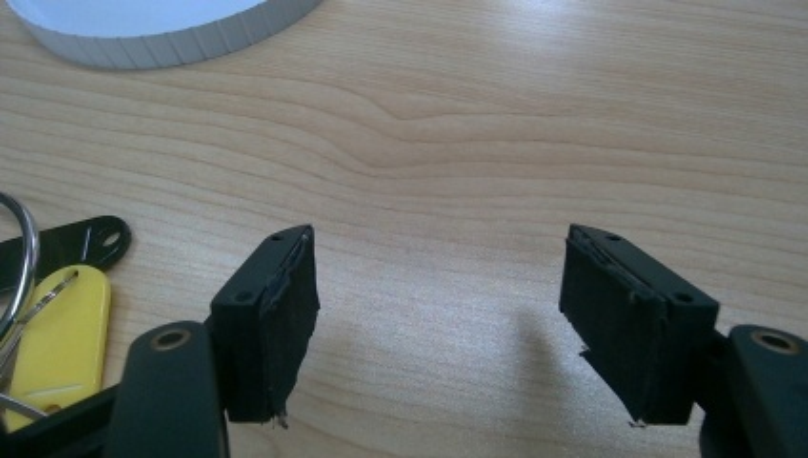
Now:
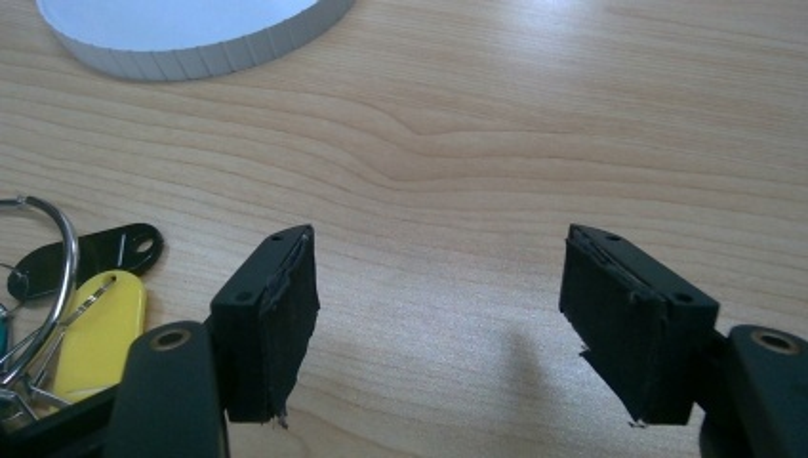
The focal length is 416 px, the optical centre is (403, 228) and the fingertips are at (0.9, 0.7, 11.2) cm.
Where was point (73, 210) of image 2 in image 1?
[38, 203]
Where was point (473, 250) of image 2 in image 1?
[454, 239]
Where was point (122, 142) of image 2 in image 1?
[91, 132]
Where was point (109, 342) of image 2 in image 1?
[71, 340]
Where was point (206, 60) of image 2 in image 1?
[176, 46]
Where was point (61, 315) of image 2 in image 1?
[19, 313]
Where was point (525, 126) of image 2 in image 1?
[509, 109]
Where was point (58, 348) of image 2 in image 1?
[16, 347]
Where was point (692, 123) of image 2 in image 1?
[684, 103]
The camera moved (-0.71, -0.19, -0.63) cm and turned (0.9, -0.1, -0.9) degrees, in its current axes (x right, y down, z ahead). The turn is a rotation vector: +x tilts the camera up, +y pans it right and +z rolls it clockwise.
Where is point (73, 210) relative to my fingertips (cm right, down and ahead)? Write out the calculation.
Match in image 1: (38, 203)
Lens distortion: small
Corrected for the turn = (38, 203) rotated by (-0.9, 0.1, 0.9) degrees = (40, 204)
Parallax in x = 40 - 73 = -33 px
Pixels from centre = 40 - 403 = -363 px
Depth = (focal length * move right - pixels from centre * move ahead) / parallax = (416 * (-0.71) - (-363) * (-0.63)) / (-33) = (-295.36 - 228.69) / (-33) = -524.05 / (-33) = 15.9 cm
Right of the camera = (x - centre x) * depth / focal length = (73 - 403) * 15.9 / 416 = -12.6 cm
Down from the camera = (y - centre y) * depth / focal length = (210 - 228) * 15.9 / 416 = -0.7 cm
Offset = (right, down, depth) - fingertips = (-12.6, -0.7, 15.9) - (0.9, 0.7, 11.2) = (-13.5, -1.4, 4.7) cm
Between the fingers? no
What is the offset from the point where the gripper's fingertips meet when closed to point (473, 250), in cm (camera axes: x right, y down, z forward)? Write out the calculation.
Match in image 1: (454, 239)
Lens distortion: small
Corrected for the turn = (454, 239) rotated by (-0.9, 0.1, 0.9) degrees = (455, 246)
Parallax in x = 455 - 473 = -18 px
Pixels from centre = 455 - 403 = 52 px
Depth = (focal length * move right - pixels from centre * move ahead) / parallax = (416 * (-0.71) - 52 * (-0.63)) / (-18) = (-295.36 - (-32.76)) / (-18) = -262.6 / (-18) = 14.6 cm
Right of the camera = (x - centre x) * depth / focal length = (473 - 403) * 14.6 / 416 = 2.5 cm
Down from the camera = (y - centre y) * depth / focal length = (250 - 228) * 14.6 / 416 = 0.8 cm
Offset = (right, down, depth) - fingertips = (2.5, 0.8, 14.6) - (0.9, 0.7, 11.2) = (1.6, 0.1, 3.4) cm
Between the fingers? no
